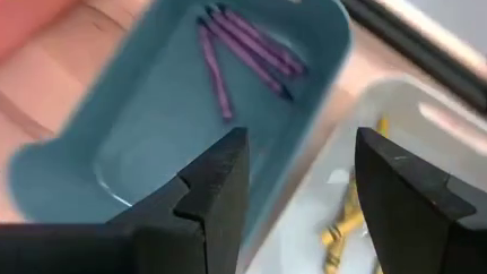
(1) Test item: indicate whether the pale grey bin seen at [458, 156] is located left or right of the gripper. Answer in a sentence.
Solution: The pale grey bin seen at [458, 156] is positioned to the gripper's right.
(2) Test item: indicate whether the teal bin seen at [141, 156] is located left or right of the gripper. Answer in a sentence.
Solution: The teal bin seen at [141, 156] is positioned to the gripper's left.
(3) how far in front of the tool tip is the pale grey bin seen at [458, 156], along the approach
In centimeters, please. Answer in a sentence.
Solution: Ignoring sideways offset, the pale grey bin seen at [458, 156] is ahead of the fingertips along the tool axis by 13.5 centimeters.
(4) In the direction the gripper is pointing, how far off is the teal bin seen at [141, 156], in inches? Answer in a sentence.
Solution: Looking down the gripper's axis, the fingertips are behind the teal bin seen at [141, 156] by 5.9 inches.
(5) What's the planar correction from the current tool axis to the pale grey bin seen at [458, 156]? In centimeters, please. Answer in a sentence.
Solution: The alignment correction needed for the pale grey bin seen at [458, 156] in the tool frame is 12.2 centimeters to the right and 8.5 centimeters down.
